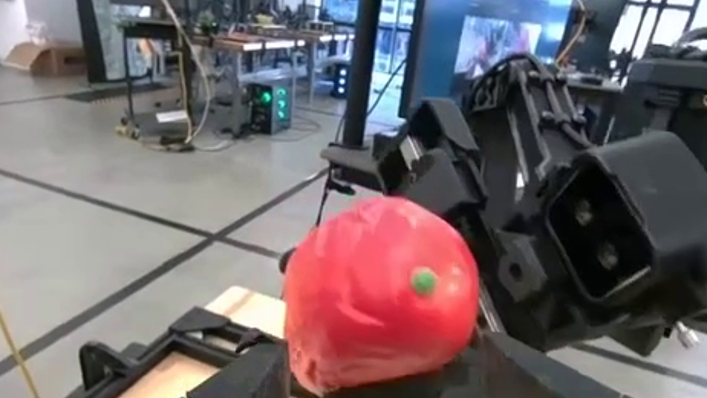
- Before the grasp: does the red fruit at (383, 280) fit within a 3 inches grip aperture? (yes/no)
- yes
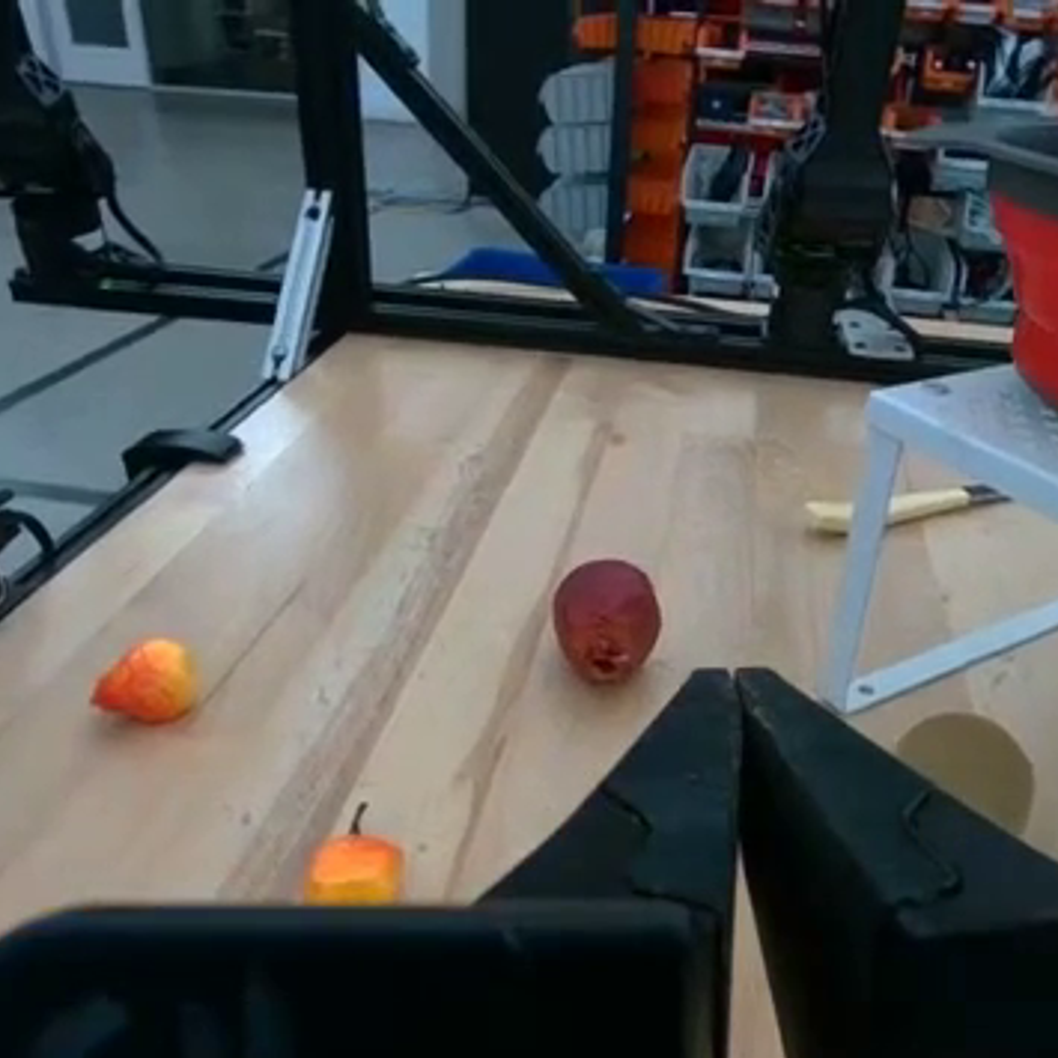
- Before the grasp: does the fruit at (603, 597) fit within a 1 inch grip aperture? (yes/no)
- no
